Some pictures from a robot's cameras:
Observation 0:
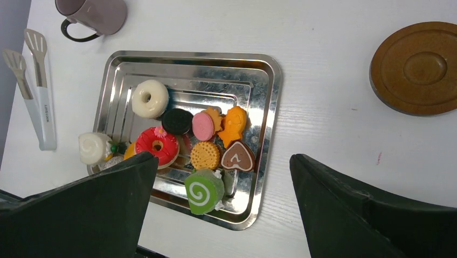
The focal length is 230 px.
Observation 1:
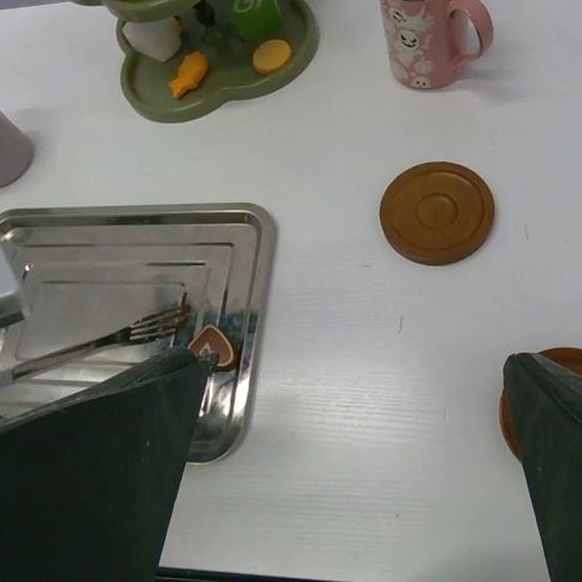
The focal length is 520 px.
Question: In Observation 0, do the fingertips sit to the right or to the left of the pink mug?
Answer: Right.

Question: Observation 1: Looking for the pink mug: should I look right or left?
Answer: Right.

